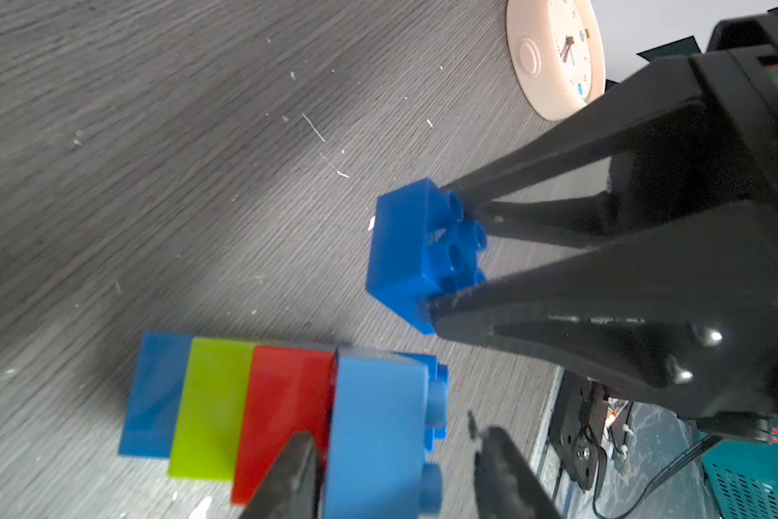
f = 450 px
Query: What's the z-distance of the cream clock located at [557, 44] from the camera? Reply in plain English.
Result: Looking through the camera, the cream clock located at [557, 44] is about 0.362 metres away.
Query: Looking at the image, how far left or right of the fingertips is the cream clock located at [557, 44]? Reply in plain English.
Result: The arm's lateral step to align the jaws with the cream clock located at [557, 44] is 0.134 metres to the right.
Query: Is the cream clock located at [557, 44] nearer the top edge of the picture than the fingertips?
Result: Yes.
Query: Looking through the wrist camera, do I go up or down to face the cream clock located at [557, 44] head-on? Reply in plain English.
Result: For pointing at the cream clock located at [557, 44], the required shift in the wrist image is up.
